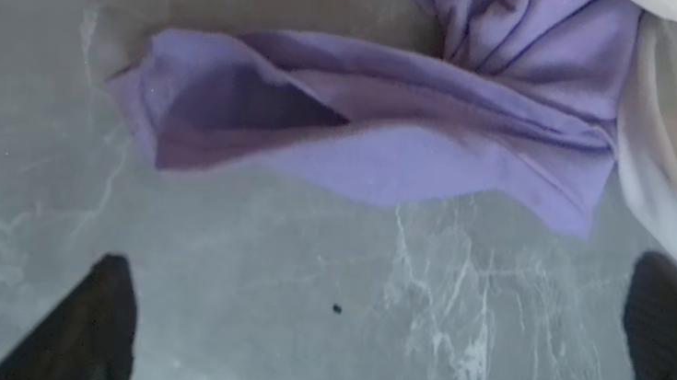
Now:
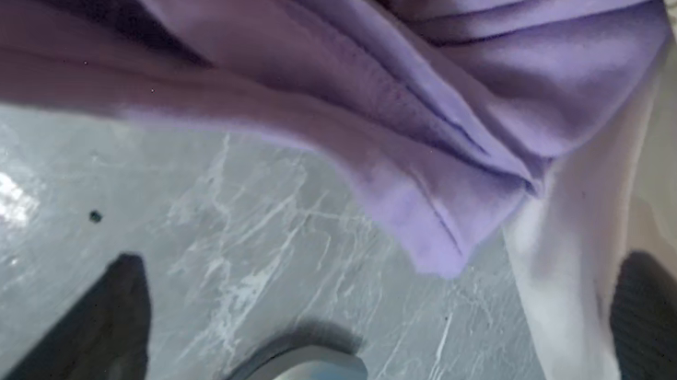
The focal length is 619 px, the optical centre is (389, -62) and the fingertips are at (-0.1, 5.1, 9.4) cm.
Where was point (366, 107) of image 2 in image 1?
[454, 119]
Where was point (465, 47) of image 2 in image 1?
[507, 68]
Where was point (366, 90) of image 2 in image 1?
[450, 112]
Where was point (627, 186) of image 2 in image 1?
[654, 98]
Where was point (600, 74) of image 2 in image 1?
[605, 45]
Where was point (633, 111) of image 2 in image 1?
[639, 55]
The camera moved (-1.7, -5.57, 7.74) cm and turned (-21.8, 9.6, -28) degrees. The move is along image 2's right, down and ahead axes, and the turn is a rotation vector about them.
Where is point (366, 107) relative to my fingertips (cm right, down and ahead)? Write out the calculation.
Match in image 1: (454, 119)
Lens distortion: small
Without the rotation = (454, 119) rotated by (21.8, -9.6, 28) degrees = (319, -129)
Shift in y = -129 - 107 = -236 px
Pixels from centre = -129 - (-62) = -67 px
Depth = (focal length * move down - pixels from centre * move ahead) / shift = (619 * (-5.57) - (-67) * 7.74) / (-236) = (-3447.83 - (-518.58)) / (-236) = -2929.25 / (-236) = 12.4 cm
Right of the camera: about -0.5 cm
Down from the camera: about 3.2 cm
Offset = (right, down, depth) - fingertips = (-0.5, 3.2, 12.4) - (-0.1, 5.1, 9.4) = (-0.4, -1.9, 3.0) cm
Is that point where the fingertips would close? no
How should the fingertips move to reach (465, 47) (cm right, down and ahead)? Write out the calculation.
Match in image 1: (507, 68)
Lens distortion: small
Without the rotation = (507, 68) rotated by (21.8, -9.6, 28) degrees = (387, -148)
Shift in y = -148 - 47 = -195 px
Pixels from centre = -148 - (-62) = -86 px
Depth = (focal length * move down - pixels from centre * move ahead) / shift = (619 * (-5.57) - (-86) * 7.74) / (-195) = (-3447.83 - (-665.64)) / (-195) = -2782.19 / (-195) = 14.3 cm
Right of the camera = (x - centre x) * depth / focal length = (465 - 389) * 14.3 / 619 = 1.8 cm
Down from the camera = (y - centre y) * depth / focal length = (47 - (-62)) * 14.3 / 619 = 2.5 cm
Offset = (right, down, depth) - fingertips = (1.8, 2.5, 14.3) - (-0.1, 5.1, 9.4) = (1.9, -2.6, 4.9) cm
Is that point where the fingertips would close? no
